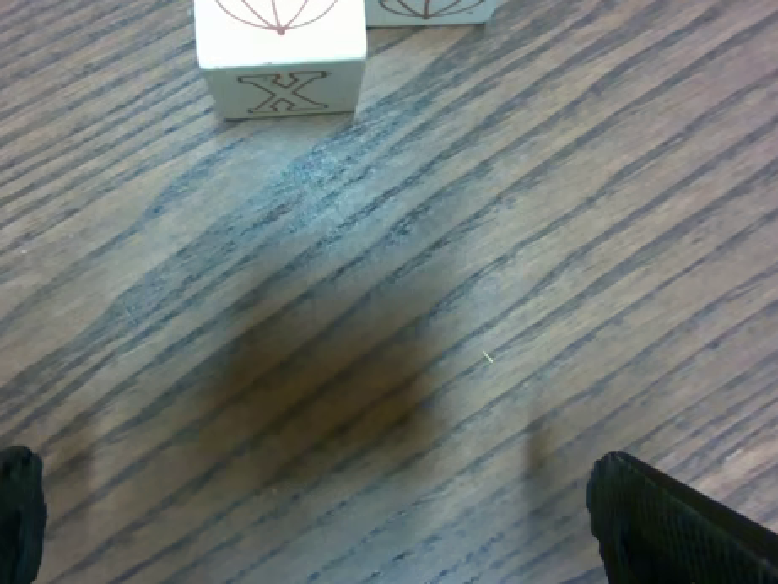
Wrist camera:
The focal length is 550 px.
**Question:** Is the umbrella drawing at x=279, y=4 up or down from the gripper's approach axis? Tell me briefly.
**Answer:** The gripper should go up.

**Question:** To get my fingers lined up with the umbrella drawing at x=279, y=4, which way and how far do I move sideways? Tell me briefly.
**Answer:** Maybe 9 mm to the left.

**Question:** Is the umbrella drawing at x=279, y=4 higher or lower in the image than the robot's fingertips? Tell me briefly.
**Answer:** The umbrella drawing at x=279, y=4 is higher in the image.

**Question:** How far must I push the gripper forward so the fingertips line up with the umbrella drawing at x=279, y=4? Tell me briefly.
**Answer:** The umbrella drawing at x=279, y=4 is 33 mm ahead.

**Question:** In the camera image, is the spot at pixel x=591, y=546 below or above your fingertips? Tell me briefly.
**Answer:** The spot at pixel x=591, y=546 appears below the fingertips in the camera image.

